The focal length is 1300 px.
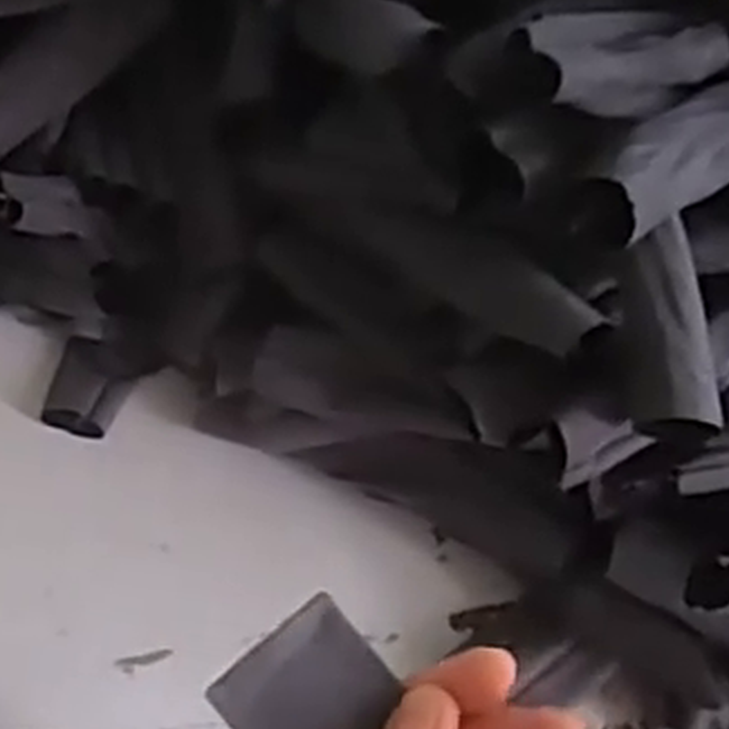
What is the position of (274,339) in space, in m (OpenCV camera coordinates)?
(-0.041, -0.011, 0.594)

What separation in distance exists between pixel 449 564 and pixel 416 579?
0.018 meters

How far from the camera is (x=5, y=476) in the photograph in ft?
2.039

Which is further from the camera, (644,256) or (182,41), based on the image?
(182,41)

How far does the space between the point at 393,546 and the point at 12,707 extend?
0.631 ft

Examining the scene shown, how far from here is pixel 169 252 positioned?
0.635 m

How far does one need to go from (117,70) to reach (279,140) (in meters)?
0.107

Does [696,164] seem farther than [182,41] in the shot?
No

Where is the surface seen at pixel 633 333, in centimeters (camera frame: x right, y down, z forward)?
(10.1, -1.1, 50.8)

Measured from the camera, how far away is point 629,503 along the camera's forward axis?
553 mm

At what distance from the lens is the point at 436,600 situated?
60.5cm

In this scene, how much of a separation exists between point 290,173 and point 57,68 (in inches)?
5.11

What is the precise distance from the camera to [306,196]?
0.578 metres

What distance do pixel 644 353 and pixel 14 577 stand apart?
303 mm

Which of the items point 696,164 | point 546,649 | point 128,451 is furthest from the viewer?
point 128,451

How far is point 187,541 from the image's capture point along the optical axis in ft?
1.992

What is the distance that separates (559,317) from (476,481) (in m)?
0.110

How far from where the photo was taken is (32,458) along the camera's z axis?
62.6cm

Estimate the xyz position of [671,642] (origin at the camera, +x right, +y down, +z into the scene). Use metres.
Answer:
(0.129, 0.118, 0.550)

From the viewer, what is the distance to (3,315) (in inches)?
26.21

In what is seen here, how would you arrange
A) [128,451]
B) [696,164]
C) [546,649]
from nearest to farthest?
[696,164], [546,649], [128,451]

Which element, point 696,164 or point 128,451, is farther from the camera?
point 128,451

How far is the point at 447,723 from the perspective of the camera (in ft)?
1.156
